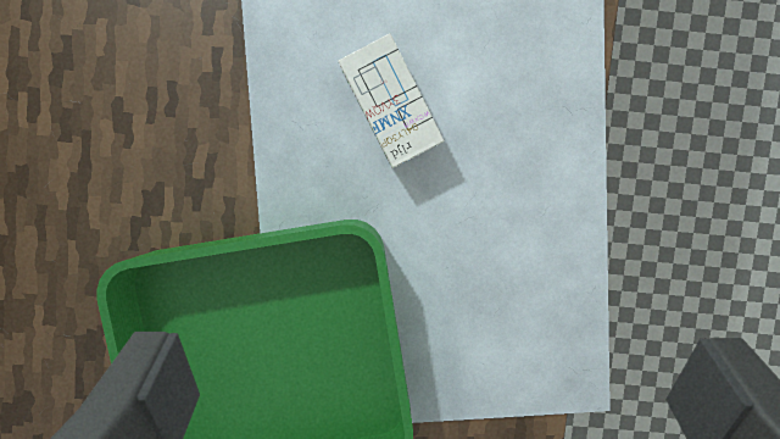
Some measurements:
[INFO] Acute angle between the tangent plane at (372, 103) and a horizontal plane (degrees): 0 degrees
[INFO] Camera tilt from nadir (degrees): 5 degrees
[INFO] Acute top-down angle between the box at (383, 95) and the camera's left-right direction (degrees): 63 degrees
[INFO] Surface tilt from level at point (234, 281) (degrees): 0 degrees
